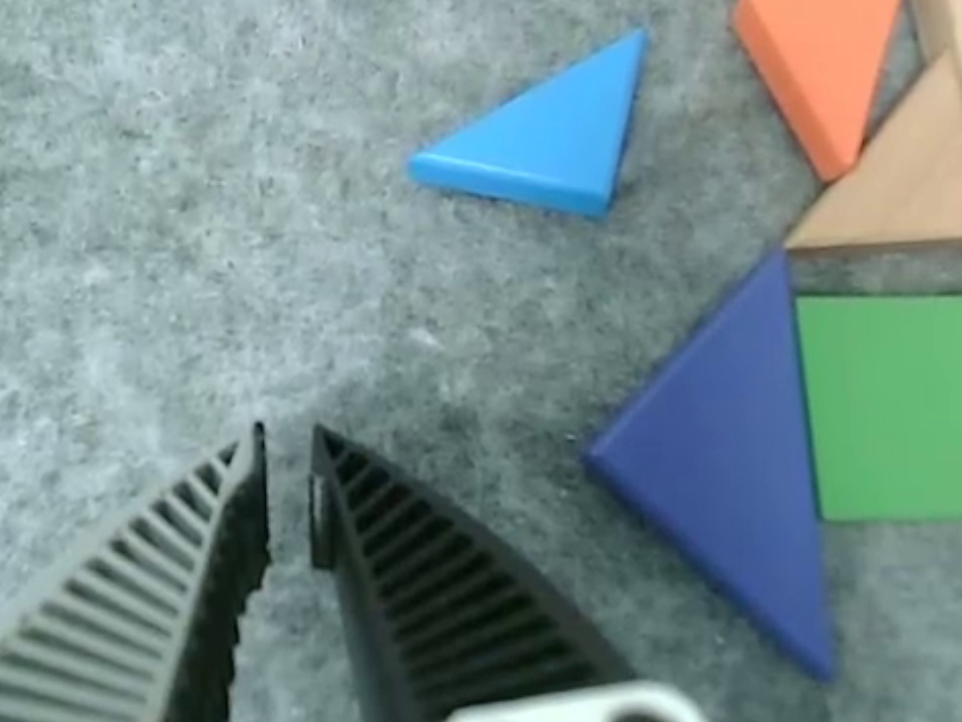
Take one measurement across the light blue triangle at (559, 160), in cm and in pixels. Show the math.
Physical span ≈ 2.4 cm
Edges: (522, 94), (590, 214)
Span in the image = sqrt((590 - 522)^2 + (214 - 94)^2) = 138 px
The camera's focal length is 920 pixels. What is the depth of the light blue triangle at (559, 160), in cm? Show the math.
Depth = focal length * physical span / span in the image = 920 * 2.4 / 138 = 16.0 cm
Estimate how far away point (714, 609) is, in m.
0.152
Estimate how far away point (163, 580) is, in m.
0.098
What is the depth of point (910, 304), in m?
0.150
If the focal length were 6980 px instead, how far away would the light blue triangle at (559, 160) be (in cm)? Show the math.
Depth = focal length * physical span / span in the image = 6980 * 2.4 / 138 = 121.4 cm
